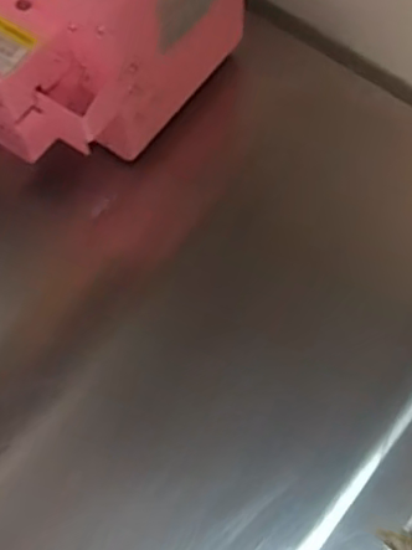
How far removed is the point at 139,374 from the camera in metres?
1.585

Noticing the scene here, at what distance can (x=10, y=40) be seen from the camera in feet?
1.769

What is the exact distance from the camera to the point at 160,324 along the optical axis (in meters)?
1.563

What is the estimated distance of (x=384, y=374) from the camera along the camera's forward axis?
1595mm

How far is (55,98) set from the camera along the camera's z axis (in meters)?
0.601

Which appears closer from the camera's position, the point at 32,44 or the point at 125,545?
the point at 32,44

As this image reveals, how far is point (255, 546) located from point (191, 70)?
1.253m

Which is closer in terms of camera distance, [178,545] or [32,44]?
[32,44]

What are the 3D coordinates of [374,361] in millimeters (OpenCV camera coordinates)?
(373, 196, 1604)

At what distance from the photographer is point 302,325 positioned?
5.272ft

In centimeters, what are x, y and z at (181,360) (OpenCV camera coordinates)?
(-5.3, 19.3, 160.5)

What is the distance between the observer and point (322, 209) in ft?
4.699

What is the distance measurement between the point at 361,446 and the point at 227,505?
13.27 inches

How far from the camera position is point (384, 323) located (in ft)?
5.073

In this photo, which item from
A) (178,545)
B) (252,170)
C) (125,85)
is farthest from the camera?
(178,545)

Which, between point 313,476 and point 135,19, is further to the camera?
point 313,476

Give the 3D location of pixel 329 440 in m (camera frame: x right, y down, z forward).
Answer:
(0.286, 0.384, 1.656)

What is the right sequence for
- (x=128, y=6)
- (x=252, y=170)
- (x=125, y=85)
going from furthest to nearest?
(x=252, y=170) → (x=125, y=85) → (x=128, y=6)

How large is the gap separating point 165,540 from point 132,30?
1321 millimetres

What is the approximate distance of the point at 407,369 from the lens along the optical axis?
1.575 meters

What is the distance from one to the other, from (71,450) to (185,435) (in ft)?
0.847

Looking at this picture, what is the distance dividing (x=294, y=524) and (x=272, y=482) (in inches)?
4.25

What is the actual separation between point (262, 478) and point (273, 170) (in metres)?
0.707
